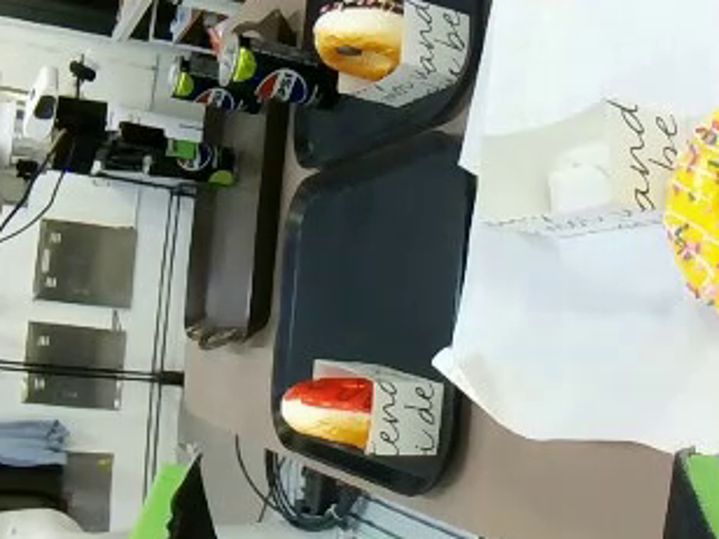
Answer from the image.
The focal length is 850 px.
### i need the depth for the spot at pixel x=610, y=323
Round it.
41 cm

### i need the depth for the spot at pixel x=713, y=332
Round it.
35 cm

### i need the depth for the spot at pixel x=451, y=232
Round it.
57 cm

### i need the depth for the spot at pixel x=673, y=176
Round it.
35 cm

### i need the depth for the spot at pixel x=365, y=458
Round it.
66 cm

### i need the depth for the spot at pixel x=416, y=493
Round it.
58 cm

### Please report the distance between the lens and the spot at pixel x=701, y=299. Round it.
33 cm

### Find the real distance, not the image one, between the spot at pixel x=610, y=323 and the spot at pixel x=701, y=299. Round it.
8 cm

